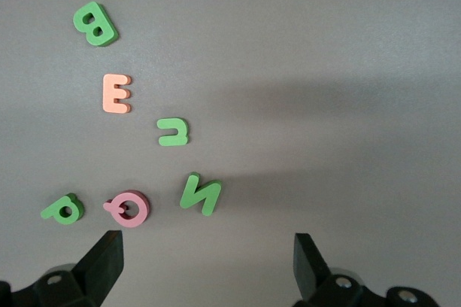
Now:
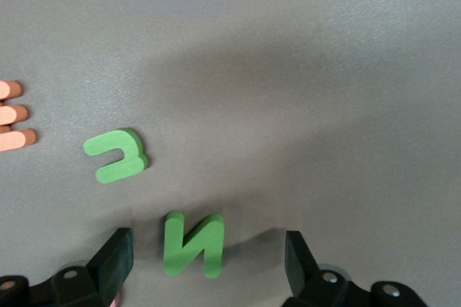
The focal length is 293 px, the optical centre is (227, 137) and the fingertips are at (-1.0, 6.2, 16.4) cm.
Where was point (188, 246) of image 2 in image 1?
[198, 193]
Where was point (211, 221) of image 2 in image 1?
[215, 183]
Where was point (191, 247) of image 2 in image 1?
[199, 194]
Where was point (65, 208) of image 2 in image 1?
[133, 153]
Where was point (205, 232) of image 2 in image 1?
[209, 188]
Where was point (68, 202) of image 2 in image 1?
[136, 150]
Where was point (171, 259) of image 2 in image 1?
[186, 198]
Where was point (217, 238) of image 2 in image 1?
[215, 194]
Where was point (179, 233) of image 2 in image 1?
[194, 184]
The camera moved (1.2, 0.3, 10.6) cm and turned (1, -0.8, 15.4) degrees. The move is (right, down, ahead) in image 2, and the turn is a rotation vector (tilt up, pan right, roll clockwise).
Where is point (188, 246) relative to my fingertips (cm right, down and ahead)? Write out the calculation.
Match in image 1: (198, 193)
Lens distortion: small
Without the rotation = (198, 193) rotated by (-1, 0.8, -15.4) degrees = (219, 203)
Parallax in y = 203 − 246 = -43 px
Pixels from centre = 203 − 137 = 66 px
Depth = (focal length × move down − pixels from centre × move ahead) ÷ parallax = (293 × 0.3 − 66 × 10.6) ÷ (-43) = (87.9 − 699.6) ÷ (-43) = -611.7 ÷ (-43) = 14.2 cm
Right of the camera = (x − centre x) × depth ÷ focal length = (188 − 227) × 14.2 ÷ 293 = -1.9 cm
Down from the camera = (y − centre y) × depth ÷ focal length = (246 − 137) × 14.2 ÷ 293 = 5.3 cm
From the fingertips = (right, down, depth) − fingertips = (-1.9, 5.3, 14.2) − (-1.0, 6.2, 16.4) = (-0.9, -0.9, -2.2) cm
Would closing now pinch that exact spot? maybe
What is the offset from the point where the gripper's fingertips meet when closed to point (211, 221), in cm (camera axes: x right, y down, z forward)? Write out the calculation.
Match in image 1: (215, 183)
Lens distortion: small
Without the rotation = (215, 183) rotated by (-1, 0.8, -15.4) degrees = (232, 189)
Parallax in y = 189 − 221 = -32 px
Pixels from centre = 189 − 137 = 52 px
Depth = (focal length × move down − pixels from centre × move ahead) ÷ parallax = (293 × 0.3 − 52 × 10.6) ÷ (-32) = (87.9 − 551.2) ÷ (-32) = -463.3 ÷ (-32) = 14.5 cm
Right of the camera = (x − centre x) × depth ÷ focal length = (211 − 227) × 14.5 ÷ 293 = -0.8 cm
Down from the camera = (y − centre y) × depth ÷ focal length = (221 − 137) × 14.5 ÷ 293 = 4.2 cm
From the fingertips = (right, down, depth) − fingertips = (-0.8, 4.2, 14.5) − (-1.0, 6.2, 16.4) = (0.2, -2.0, -1.9) cm
Would closing now pinch that exact spot? no
